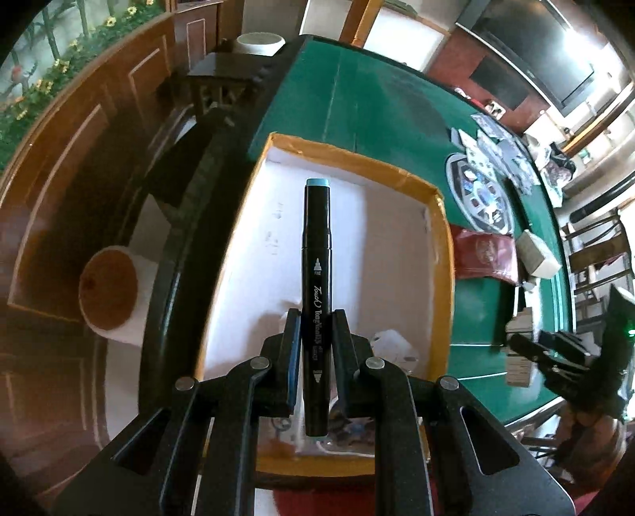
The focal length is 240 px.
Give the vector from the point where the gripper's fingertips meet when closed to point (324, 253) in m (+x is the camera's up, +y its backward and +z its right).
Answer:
(0.038, 0.008, 0.005)

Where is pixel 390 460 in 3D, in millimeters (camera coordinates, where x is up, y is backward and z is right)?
(-48, -42, 18)

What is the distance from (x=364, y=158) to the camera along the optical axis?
0.252 meters

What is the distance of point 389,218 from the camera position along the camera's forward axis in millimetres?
282

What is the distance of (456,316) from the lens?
10.60 inches

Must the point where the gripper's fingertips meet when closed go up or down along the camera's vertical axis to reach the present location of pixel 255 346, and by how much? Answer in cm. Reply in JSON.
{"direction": "down", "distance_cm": 4.2}

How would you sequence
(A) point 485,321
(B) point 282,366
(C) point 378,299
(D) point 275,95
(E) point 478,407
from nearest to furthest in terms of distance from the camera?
(E) point 478,407 → (B) point 282,366 → (C) point 378,299 → (A) point 485,321 → (D) point 275,95

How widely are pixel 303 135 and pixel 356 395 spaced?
1.039ft

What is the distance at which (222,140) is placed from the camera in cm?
27.0

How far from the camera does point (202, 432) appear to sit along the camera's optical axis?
0.189 ft

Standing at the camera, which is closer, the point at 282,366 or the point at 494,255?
the point at 282,366

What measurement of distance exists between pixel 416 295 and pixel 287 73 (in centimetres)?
42.5

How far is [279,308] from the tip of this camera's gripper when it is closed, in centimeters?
9.8

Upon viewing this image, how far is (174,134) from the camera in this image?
108.1 cm

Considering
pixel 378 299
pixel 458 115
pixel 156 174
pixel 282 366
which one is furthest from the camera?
pixel 156 174

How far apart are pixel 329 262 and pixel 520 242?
413mm

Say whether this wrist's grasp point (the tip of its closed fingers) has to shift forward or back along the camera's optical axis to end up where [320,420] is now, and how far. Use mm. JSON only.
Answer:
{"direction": "back", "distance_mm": 22}

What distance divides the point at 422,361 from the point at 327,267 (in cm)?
18.9

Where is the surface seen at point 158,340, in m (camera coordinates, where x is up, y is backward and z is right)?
(-0.076, -0.188, -0.148)

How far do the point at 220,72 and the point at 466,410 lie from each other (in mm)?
1129

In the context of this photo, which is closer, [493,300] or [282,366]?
[282,366]

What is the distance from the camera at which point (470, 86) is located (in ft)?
3.867

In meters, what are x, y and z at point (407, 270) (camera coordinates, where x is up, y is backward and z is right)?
(-0.012, -0.267, 0.106)

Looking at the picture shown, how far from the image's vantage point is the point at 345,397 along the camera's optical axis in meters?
0.070

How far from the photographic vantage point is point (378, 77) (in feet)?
1.382

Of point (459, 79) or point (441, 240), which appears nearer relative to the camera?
point (441, 240)

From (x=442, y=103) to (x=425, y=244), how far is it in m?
0.445
